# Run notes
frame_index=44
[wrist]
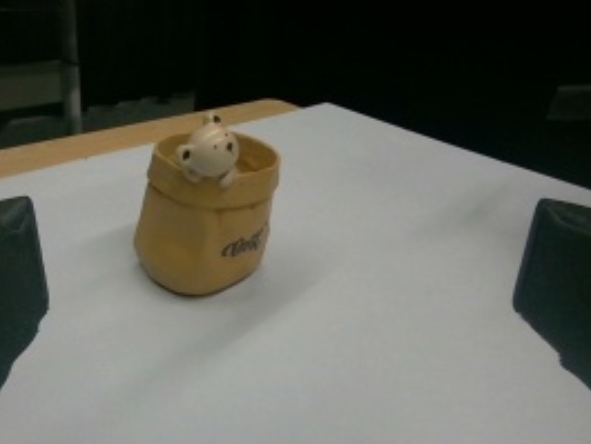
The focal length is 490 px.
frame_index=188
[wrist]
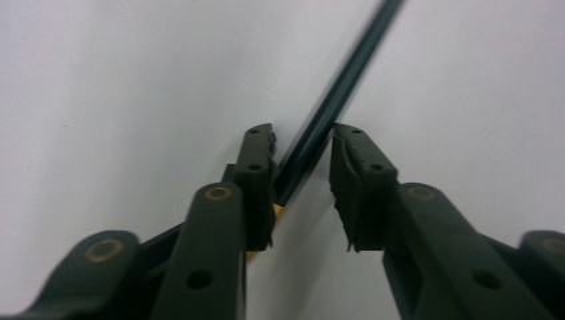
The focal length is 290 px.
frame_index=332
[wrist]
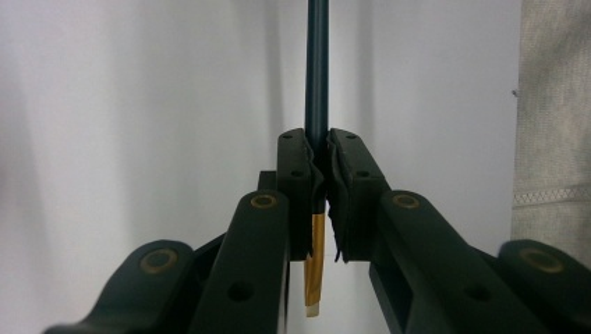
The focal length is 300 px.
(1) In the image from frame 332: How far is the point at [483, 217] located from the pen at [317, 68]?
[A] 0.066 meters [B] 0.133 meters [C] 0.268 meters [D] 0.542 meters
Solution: [B] 0.133 meters
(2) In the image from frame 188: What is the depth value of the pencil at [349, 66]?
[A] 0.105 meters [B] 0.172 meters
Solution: [A] 0.105 meters
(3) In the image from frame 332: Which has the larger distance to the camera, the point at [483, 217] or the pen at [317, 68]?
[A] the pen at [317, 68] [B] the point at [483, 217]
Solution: [B] the point at [483, 217]
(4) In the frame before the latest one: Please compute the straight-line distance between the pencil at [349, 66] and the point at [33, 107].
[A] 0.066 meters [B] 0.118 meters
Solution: [B] 0.118 meters
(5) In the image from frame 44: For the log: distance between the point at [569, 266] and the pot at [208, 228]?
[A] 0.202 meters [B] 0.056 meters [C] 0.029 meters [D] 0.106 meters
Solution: [A] 0.202 meters
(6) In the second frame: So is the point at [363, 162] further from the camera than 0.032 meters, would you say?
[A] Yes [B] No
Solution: [A] Yes
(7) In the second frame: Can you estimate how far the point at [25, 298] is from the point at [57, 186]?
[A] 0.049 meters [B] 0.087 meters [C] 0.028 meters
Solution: [A] 0.049 meters
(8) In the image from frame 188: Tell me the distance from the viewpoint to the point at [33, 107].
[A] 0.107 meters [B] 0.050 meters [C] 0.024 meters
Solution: [A] 0.107 meters
